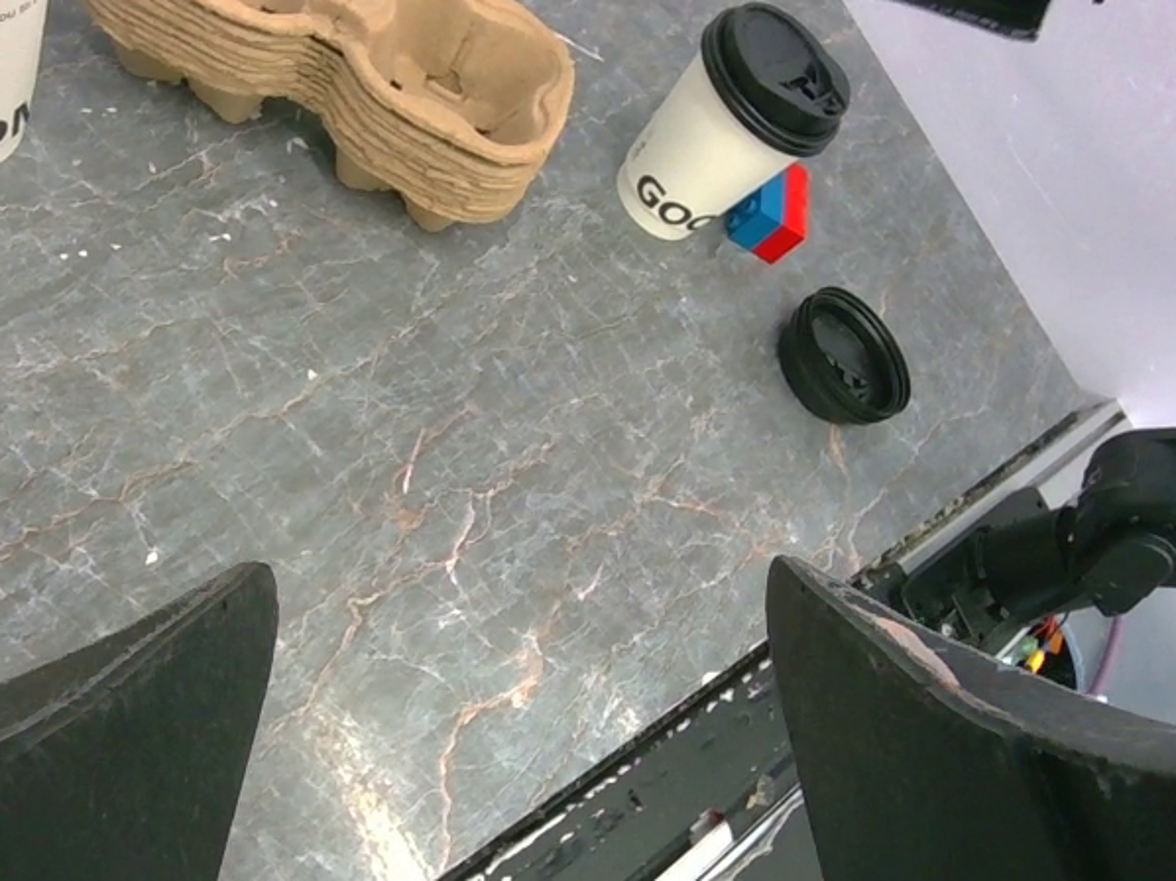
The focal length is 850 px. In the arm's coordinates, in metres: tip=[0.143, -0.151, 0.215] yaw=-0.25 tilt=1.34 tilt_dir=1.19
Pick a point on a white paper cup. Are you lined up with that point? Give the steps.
White paper cup: pixel (750, 113)
Where the gripper would land if it went straight down: (262, 729)
Offset right in the image ~ 0.184 m
Offset up in the image ~ 0.297 m
Image right, in the arm's axes = (cos(yaw), sin(yaw)) = (cos(-0.25), sin(-0.25)) = (0.969, -0.247)
Image up, in the arm's axes = (-sin(yaw), cos(yaw)) = (0.247, 0.969)
Move = offset right * image right + offset up * image up = 0.184 * (0.969, -0.247) + 0.297 * (0.247, 0.969) = (0.252, 0.242) m
Goal = tip + move = (0.143, -0.151) + (0.252, 0.242) = (0.395, 0.091) m
Distance to move = sqrt(0.252**2 + 0.242**2) = 0.349 m
Lined up (within 0.02 m)? 0.349 >= 0.02, so no
